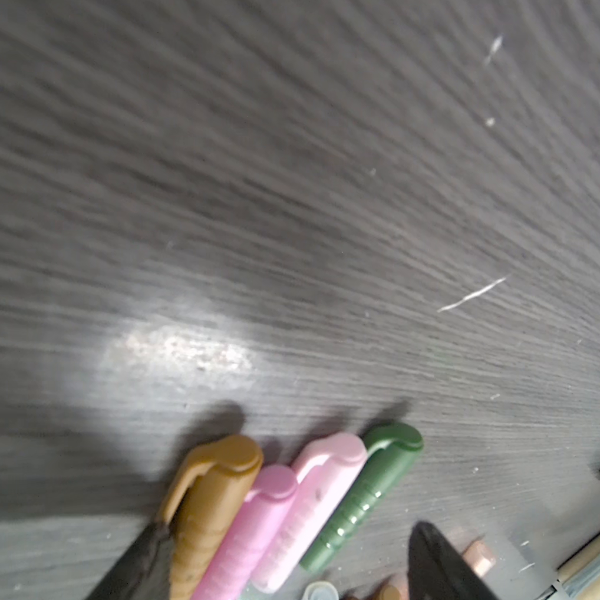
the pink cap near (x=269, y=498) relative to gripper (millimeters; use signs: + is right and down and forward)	[-3, -4, +11]
